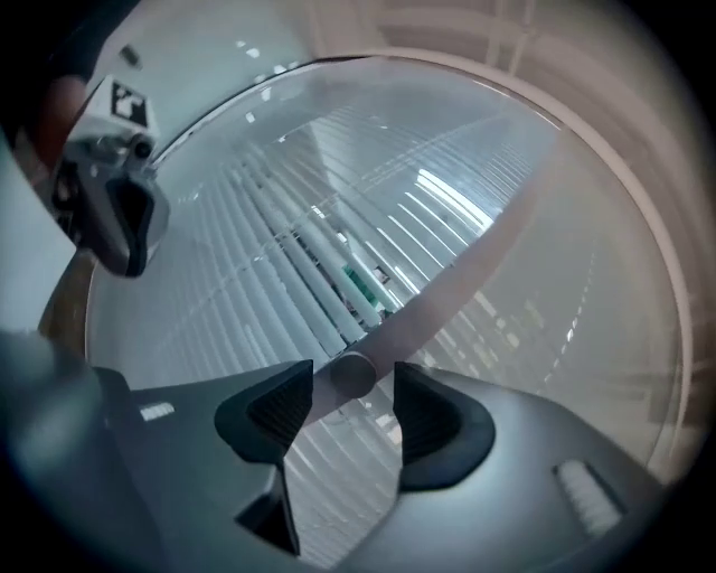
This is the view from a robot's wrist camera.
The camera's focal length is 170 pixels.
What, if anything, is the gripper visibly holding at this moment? Nothing is visibly held.
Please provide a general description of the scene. The photograph shows a wide-angle view over dark gripper fingers toward a large, glossy, transparent-looking surface with a pale rim. A brownish band crosses the surface diagonally, and bright striped reflections are visible on it. A device bearing a black-and-white square marker appears at the upper left.
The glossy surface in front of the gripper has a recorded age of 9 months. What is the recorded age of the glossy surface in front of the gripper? Its recorded age is 9 months.
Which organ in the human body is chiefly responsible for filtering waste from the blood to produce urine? The kidneys filter waste from the blood to produce urine.
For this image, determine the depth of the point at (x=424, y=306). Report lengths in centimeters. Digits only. 11.5
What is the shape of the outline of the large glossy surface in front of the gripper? The outline of the glossy surface is rounded, like a circle.
